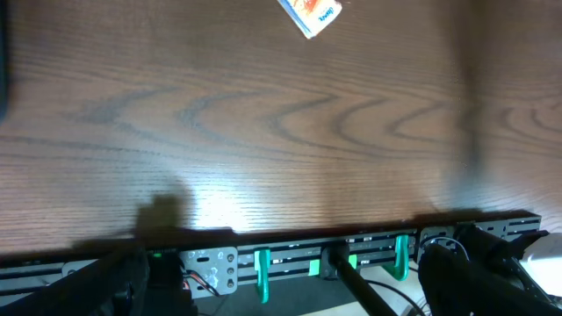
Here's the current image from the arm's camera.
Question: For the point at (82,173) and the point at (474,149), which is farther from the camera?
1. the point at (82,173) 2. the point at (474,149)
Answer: 2.

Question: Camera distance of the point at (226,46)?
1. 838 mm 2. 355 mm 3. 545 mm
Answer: 2.

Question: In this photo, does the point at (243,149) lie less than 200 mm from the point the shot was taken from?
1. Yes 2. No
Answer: 2.

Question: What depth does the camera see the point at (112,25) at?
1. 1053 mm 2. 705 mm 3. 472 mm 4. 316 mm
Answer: 4.

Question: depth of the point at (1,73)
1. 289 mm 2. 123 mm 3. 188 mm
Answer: 1.

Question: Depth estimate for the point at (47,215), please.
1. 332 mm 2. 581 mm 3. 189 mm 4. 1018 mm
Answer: 1.

